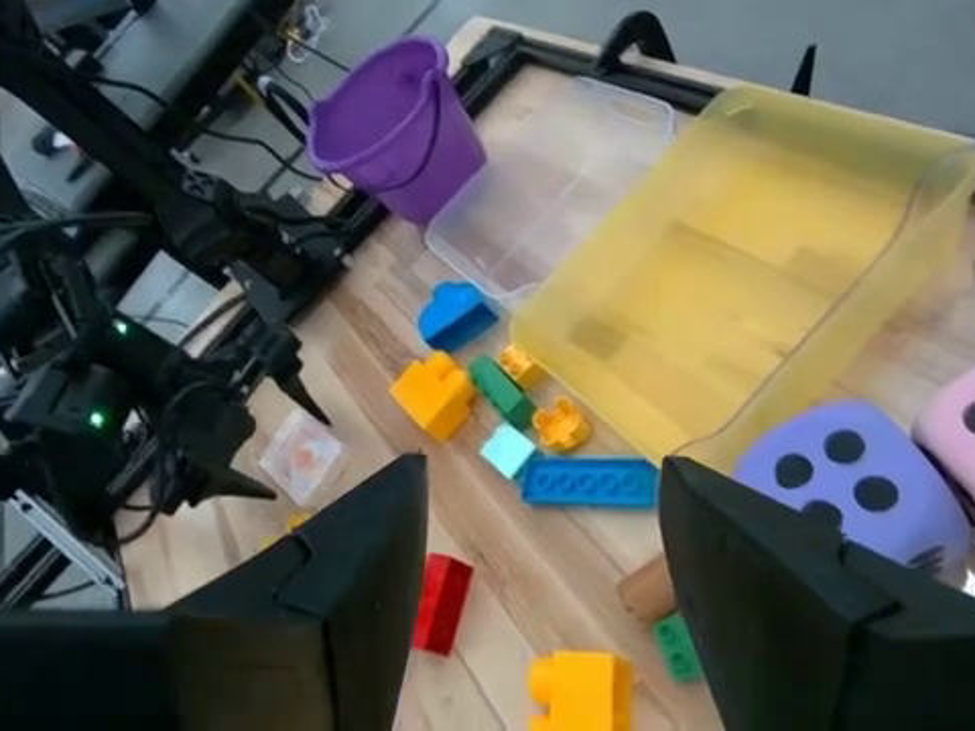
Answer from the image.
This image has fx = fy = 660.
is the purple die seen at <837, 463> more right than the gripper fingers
Yes.

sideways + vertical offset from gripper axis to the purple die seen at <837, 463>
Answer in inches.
Right 6.1 in, then down 3.7 in.

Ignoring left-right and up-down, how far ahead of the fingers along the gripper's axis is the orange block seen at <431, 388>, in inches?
16.4 in.

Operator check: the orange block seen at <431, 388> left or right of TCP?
Left.

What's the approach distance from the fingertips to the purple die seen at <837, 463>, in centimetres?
17.8 cm.

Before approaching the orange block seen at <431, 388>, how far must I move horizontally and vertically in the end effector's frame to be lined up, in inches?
Left 2.2 in, then down 6.0 in.

